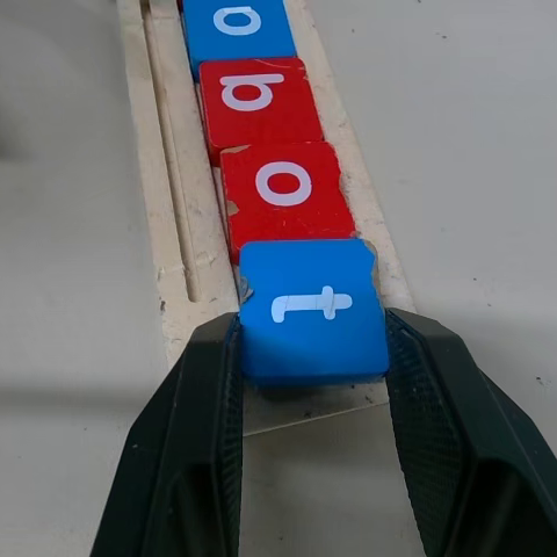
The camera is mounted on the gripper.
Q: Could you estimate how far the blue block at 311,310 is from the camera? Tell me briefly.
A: Roughly 92 mm.
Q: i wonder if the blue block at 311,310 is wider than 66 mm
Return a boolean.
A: False
